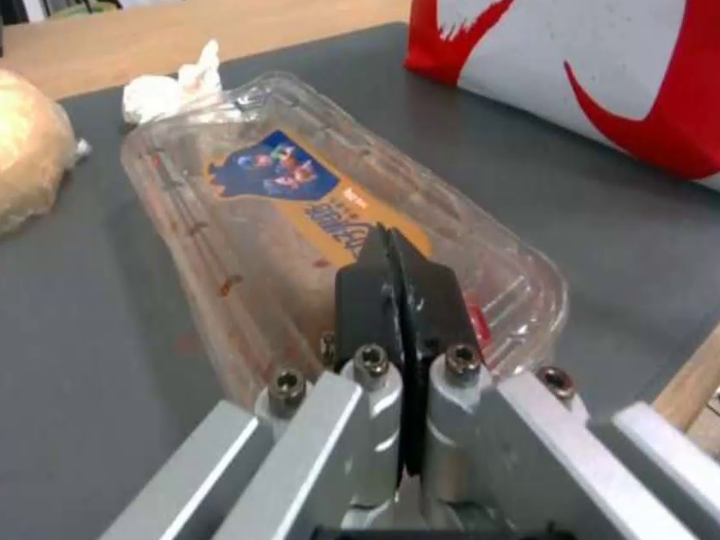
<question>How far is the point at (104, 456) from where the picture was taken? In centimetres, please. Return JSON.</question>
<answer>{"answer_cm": 13.8}</answer>
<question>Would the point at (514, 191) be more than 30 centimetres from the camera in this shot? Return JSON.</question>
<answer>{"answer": false}</answer>
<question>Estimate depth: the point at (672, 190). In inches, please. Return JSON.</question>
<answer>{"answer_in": 9.7}</answer>
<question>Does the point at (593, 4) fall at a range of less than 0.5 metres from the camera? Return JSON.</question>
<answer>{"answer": true}</answer>
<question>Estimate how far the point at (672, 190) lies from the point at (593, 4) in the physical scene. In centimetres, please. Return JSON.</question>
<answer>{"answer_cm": 9.3}</answer>
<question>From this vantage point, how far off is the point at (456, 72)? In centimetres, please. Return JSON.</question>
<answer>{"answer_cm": 34.0}</answer>
